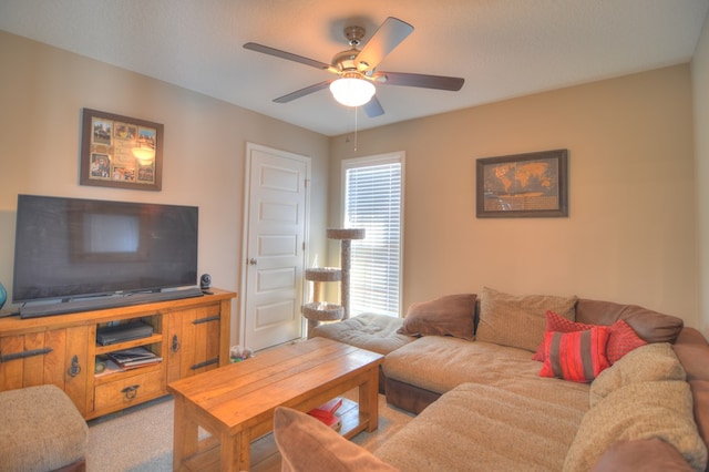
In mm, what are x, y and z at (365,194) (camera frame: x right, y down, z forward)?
(130, -512, 4156)

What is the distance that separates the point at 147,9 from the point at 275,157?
1.93 meters

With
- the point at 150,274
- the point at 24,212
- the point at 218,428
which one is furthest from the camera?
the point at 150,274

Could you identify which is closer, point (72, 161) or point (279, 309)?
point (72, 161)

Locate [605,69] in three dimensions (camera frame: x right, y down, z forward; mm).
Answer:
(1879, -1248, 2527)

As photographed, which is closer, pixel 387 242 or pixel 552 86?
pixel 552 86

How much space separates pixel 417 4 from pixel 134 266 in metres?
2.60

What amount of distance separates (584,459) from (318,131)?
397cm

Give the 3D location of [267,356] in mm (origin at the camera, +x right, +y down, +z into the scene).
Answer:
(-561, 775, 2176)

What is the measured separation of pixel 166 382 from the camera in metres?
2.53

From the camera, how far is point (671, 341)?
202cm

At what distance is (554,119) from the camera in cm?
290

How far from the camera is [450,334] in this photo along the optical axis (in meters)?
2.85

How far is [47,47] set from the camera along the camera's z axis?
7.63 feet

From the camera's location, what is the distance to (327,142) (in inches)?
176

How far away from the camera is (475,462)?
1.29 meters

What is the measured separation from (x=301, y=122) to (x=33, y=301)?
9.41 ft

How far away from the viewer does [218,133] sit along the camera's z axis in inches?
129

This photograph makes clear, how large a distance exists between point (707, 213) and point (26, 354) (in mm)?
4105

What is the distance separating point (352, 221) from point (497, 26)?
265 cm

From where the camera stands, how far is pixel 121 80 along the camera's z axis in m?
2.65

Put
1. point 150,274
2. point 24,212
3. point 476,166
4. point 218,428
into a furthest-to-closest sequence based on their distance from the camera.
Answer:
1. point 476,166
2. point 150,274
3. point 24,212
4. point 218,428

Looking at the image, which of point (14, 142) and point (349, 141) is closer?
point (14, 142)
